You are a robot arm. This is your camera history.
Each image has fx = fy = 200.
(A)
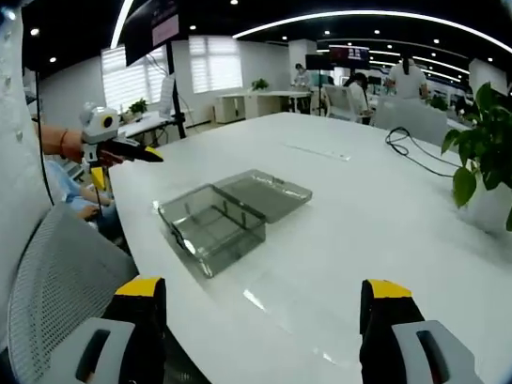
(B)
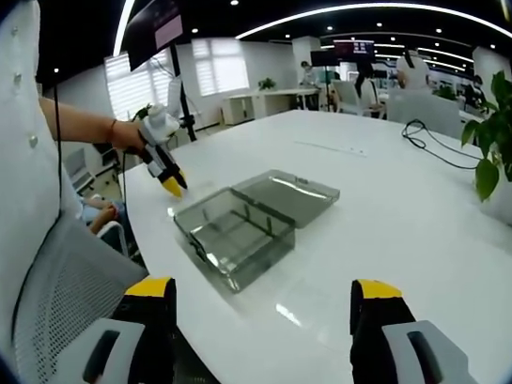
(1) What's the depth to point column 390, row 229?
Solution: 25.5 centimeters
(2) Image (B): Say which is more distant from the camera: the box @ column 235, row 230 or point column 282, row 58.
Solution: point column 282, row 58
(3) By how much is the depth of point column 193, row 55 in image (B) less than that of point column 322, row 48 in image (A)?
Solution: 74.1 centimeters
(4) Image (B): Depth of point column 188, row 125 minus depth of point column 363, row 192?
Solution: 69.1 centimeters
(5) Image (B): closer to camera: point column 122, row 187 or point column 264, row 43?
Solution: point column 122, row 187
